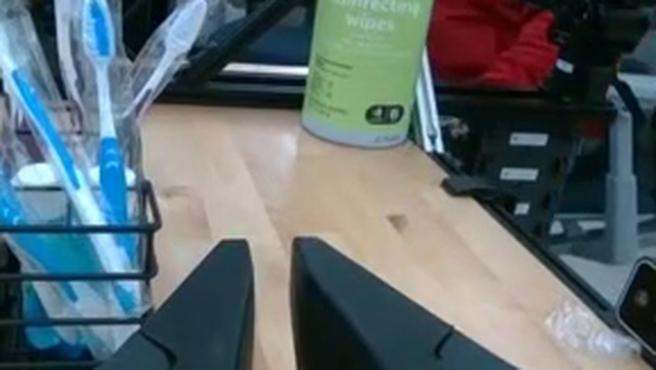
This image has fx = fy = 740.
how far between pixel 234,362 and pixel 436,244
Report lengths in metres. 0.50 metres
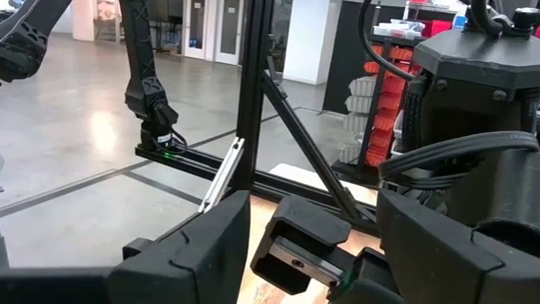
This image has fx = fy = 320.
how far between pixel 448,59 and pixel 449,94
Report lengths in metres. 0.02 metres
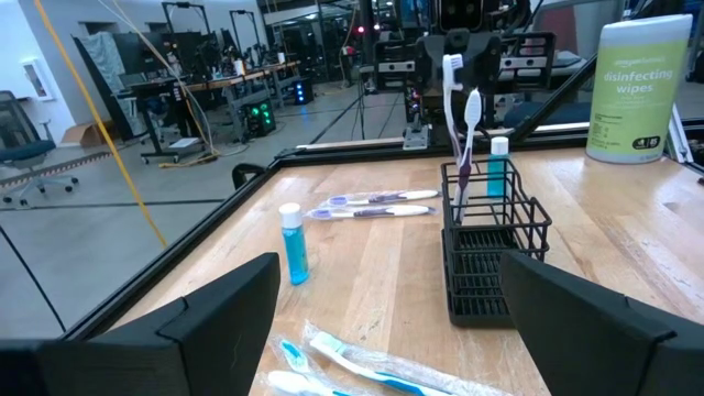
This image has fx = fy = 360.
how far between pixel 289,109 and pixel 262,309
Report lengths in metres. 5.68 metres
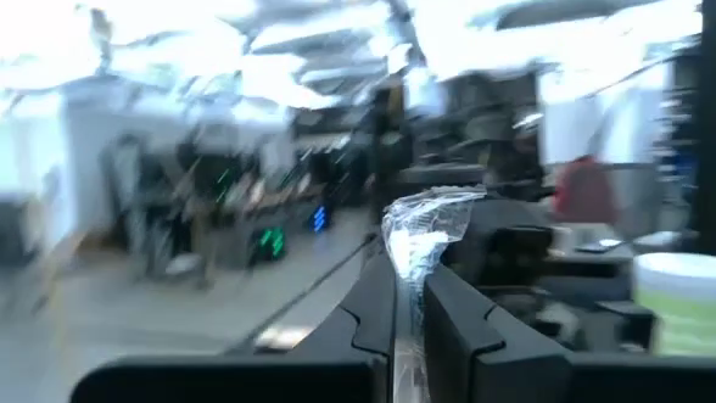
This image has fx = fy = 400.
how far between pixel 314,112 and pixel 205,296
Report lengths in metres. 2.77 metres
